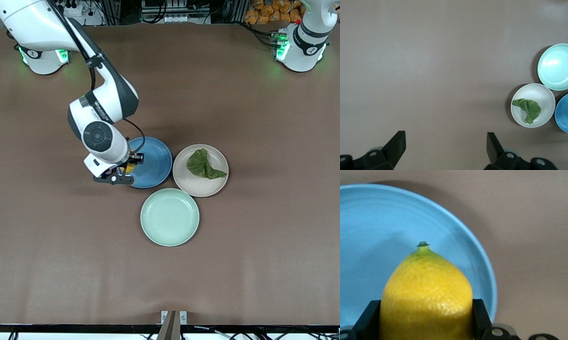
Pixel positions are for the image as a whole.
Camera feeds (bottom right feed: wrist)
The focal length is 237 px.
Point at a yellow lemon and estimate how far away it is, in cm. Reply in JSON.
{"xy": [425, 307], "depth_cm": 13.1}
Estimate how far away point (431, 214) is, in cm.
19.0
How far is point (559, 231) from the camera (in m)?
0.201
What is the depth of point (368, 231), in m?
0.196
